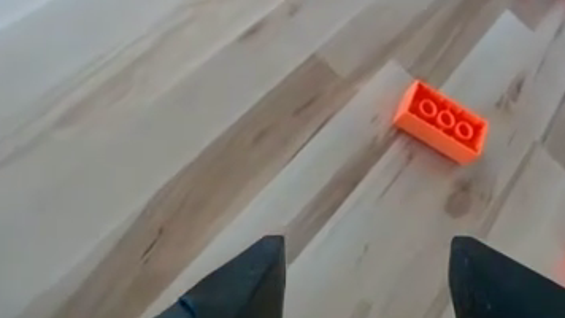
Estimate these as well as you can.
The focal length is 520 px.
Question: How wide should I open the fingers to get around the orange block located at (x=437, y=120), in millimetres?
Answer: Approx. 36 millimetres

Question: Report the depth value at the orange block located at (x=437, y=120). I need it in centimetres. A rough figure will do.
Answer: Approx. 37 centimetres

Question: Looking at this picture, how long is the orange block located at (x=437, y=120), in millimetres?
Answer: Approx. 68 millimetres

